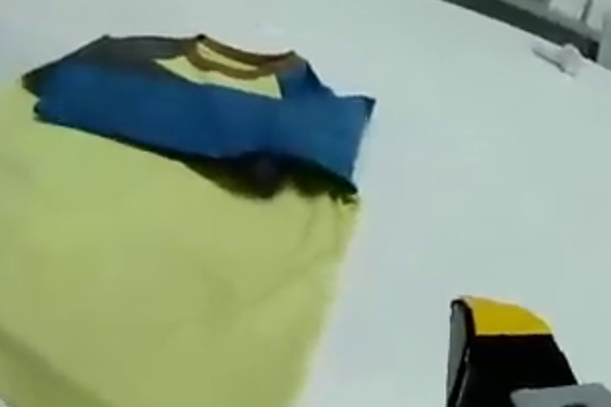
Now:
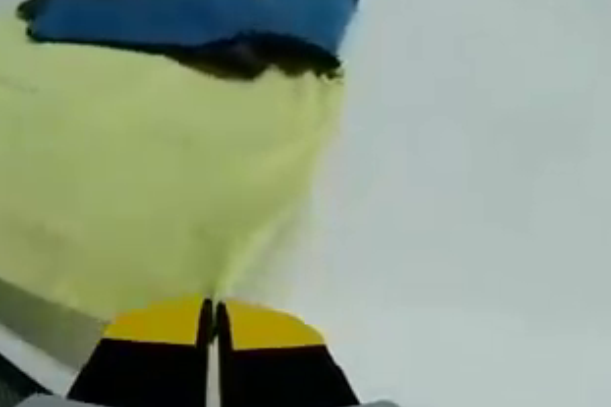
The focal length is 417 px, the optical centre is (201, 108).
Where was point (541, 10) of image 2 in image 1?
[544, 136]
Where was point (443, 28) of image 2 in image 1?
[448, 158]
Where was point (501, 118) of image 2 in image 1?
[495, 264]
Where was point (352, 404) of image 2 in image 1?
on the gripper
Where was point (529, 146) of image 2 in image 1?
[518, 293]
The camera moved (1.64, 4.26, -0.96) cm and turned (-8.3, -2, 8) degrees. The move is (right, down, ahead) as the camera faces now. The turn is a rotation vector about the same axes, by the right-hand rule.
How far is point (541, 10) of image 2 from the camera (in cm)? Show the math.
In image 1: (544, 136)
Lens distortion: too large to triangulate
Estimated depth ≈ 39.8 cm
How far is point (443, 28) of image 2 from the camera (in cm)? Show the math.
In image 1: (448, 158)
Lens distortion: too large to triangulate
Estimated depth ≈ 36.2 cm
